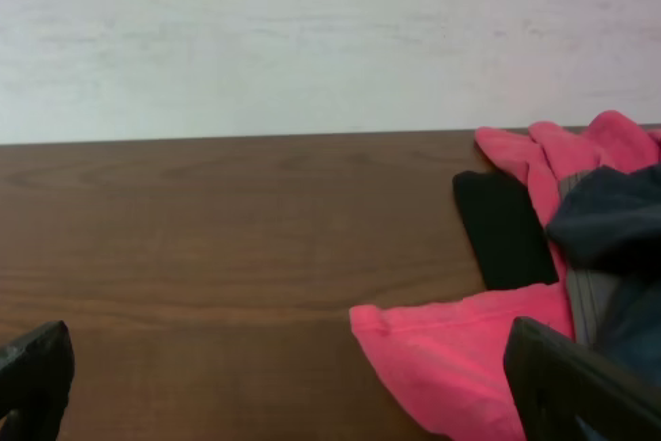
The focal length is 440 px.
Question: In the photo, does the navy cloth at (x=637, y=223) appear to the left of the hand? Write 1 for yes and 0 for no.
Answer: 0

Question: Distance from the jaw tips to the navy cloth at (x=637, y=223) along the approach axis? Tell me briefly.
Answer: Approximately 0.164 m.

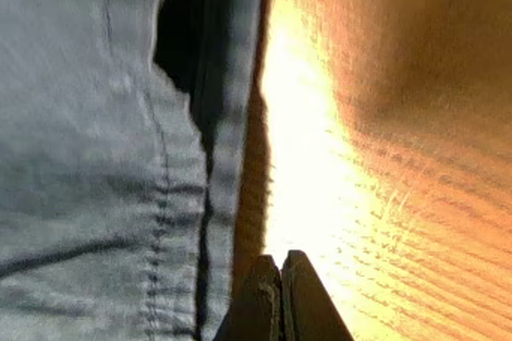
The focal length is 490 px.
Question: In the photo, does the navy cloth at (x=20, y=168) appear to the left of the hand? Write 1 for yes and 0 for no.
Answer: 1

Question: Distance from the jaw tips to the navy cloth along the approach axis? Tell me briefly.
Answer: Approximately 0.054 m.

